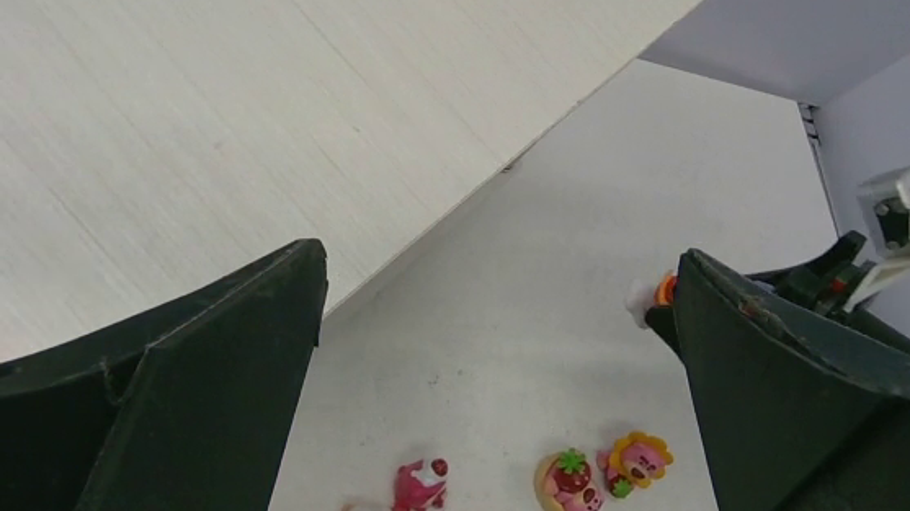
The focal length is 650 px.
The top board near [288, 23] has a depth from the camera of 0.255 m.
